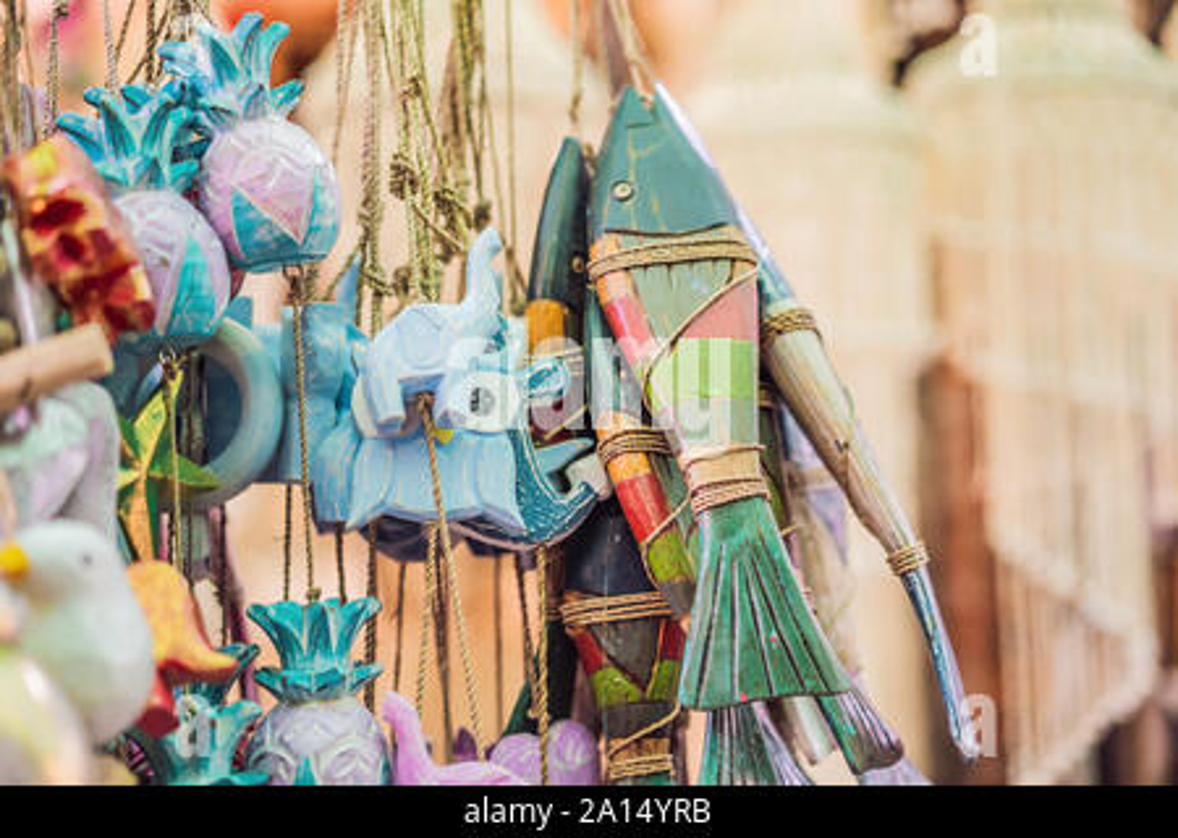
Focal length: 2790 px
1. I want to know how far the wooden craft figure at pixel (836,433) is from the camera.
37.2 inches.
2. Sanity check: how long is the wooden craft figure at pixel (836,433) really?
9.8 inches.
